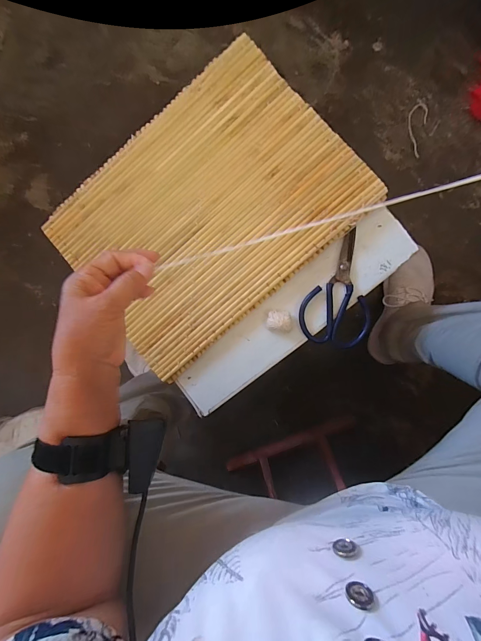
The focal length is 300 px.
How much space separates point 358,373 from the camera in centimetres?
75.9

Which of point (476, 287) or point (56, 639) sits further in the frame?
point (476, 287)

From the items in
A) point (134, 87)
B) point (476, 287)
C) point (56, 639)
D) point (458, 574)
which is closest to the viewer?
point (458, 574)

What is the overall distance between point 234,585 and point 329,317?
359 millimetres

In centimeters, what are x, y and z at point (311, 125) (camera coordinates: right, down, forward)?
(10.5, -29.1, 44.9)

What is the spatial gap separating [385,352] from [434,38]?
0.705 m

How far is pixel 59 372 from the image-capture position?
0.251 m

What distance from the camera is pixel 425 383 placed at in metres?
0.694

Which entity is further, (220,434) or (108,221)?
(220,434)

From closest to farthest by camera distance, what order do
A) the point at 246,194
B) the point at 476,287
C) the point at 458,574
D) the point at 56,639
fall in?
the point at 458,574, the point at 56,639, the point at 246,194, the point at 476,287

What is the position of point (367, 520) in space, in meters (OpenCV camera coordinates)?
(0.090, 0.142, 0.213)

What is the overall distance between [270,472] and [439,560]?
0.549m

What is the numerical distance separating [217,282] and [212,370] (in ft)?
0.480

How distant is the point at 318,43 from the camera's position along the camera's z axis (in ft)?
2.278

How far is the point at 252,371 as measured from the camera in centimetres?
49.7

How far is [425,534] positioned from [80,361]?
0.899 feet

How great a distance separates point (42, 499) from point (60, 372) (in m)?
0.098

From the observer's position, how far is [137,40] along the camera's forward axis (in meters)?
0.745

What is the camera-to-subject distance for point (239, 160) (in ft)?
1.517

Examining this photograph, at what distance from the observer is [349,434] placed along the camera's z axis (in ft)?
2.390

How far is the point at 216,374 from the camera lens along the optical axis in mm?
504

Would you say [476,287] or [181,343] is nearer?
[181,343]

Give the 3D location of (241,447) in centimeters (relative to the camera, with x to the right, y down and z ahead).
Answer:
(0.2, 31.4, 74.4)
